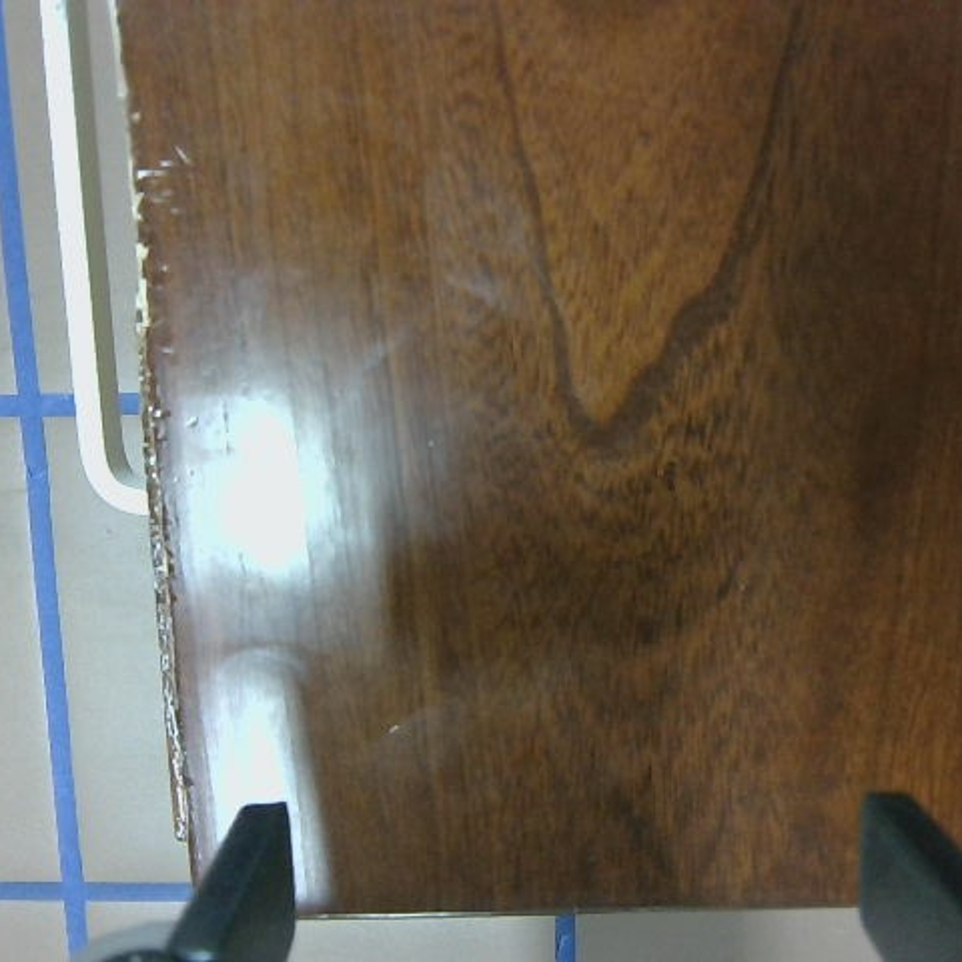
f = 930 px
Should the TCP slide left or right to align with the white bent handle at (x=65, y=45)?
left
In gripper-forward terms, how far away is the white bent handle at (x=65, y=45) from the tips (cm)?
10.7
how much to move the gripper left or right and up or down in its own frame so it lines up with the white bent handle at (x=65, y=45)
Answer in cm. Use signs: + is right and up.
(-12.9, 16.4)
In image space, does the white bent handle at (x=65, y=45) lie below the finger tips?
no
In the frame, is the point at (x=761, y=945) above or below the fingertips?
below
